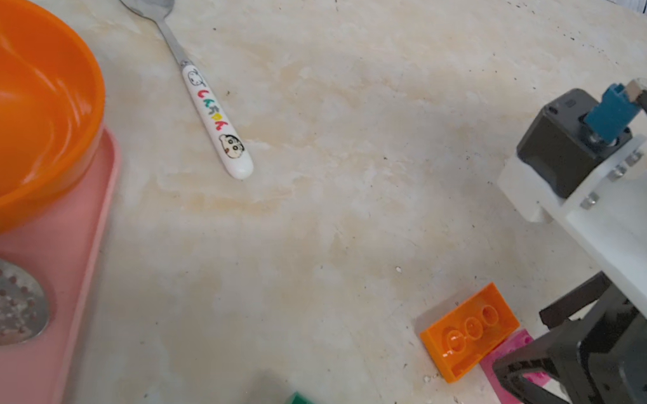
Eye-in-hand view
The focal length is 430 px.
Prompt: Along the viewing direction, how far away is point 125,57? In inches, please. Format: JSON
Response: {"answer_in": 11.2}

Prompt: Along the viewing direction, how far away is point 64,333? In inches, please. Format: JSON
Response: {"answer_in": 8.2}

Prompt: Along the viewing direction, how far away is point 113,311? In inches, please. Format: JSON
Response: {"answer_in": 8.6}

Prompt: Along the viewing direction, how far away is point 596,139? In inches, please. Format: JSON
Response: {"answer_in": 5.9}

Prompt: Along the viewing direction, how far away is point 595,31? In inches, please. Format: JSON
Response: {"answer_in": 20.1}

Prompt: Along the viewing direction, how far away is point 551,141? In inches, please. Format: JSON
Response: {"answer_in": 6.0}

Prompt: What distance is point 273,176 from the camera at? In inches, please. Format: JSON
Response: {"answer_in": 10.8}

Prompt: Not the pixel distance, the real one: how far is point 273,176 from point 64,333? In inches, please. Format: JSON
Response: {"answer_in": 5.1}

